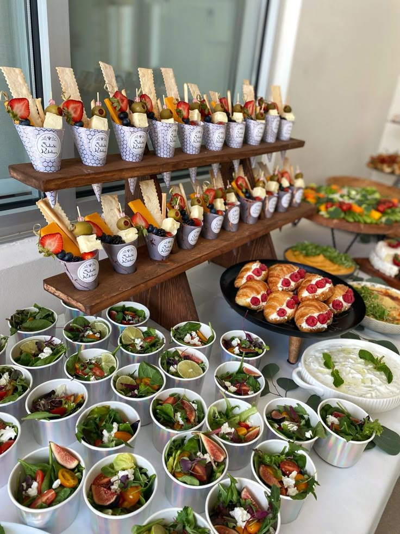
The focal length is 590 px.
From this photo, how wide is the metal tin cup near (x=52, y=513)? Round it. Tell me briefly. -> About 4 inches.
Depth estimate for the metal tin cup near (x=52, y=513), please. Round it. Tell me briefly. -> Estimated at 26 inches.
distance from the metal tin cup near (x=52, y=513) to the wooden stand leg near (x=170, y=301)? Round it. Tell me briefly. -> Looks like 17 inches.
